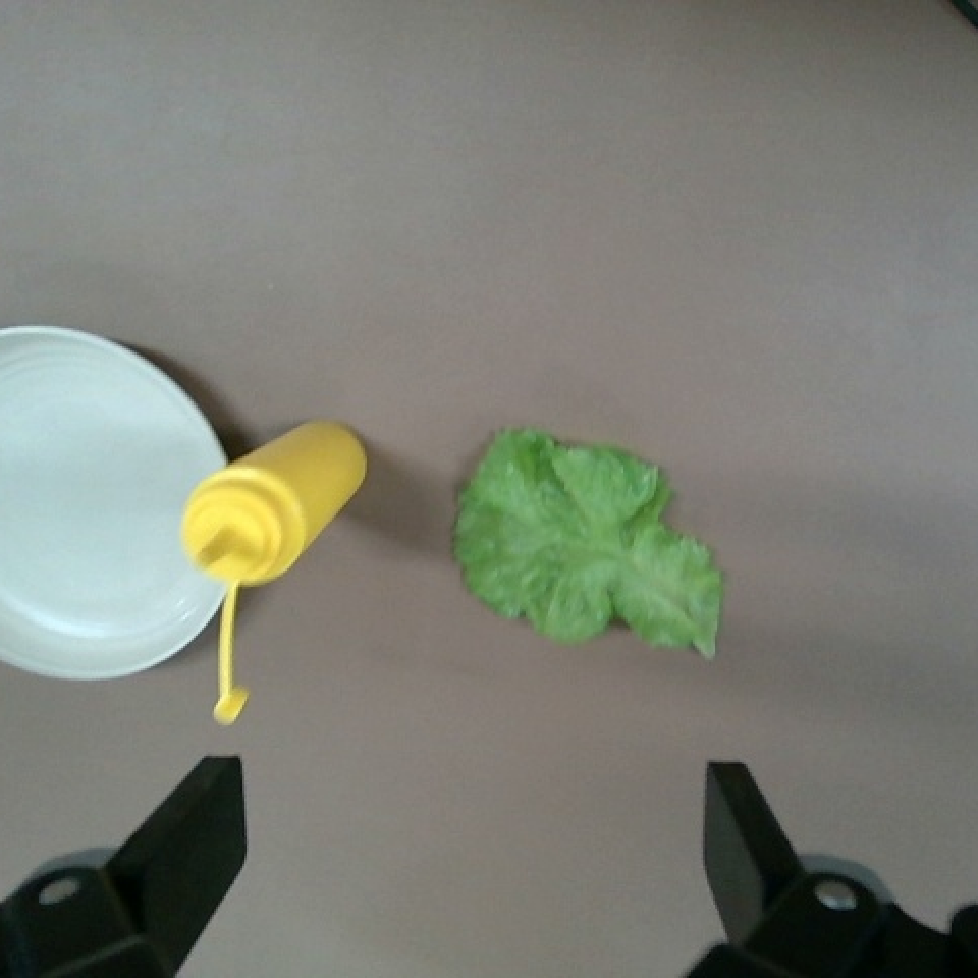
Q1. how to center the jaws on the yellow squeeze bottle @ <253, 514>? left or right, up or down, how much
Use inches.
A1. 3.6 in left, 1.4 in up

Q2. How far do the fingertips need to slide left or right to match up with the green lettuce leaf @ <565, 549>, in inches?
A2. 1.2 in right

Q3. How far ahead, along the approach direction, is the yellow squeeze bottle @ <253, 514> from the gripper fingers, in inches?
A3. 5.3 in

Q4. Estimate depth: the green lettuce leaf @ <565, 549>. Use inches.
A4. 17.2 in

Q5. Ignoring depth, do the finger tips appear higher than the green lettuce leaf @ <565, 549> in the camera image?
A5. no

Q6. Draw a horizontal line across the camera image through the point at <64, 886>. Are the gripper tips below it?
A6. no

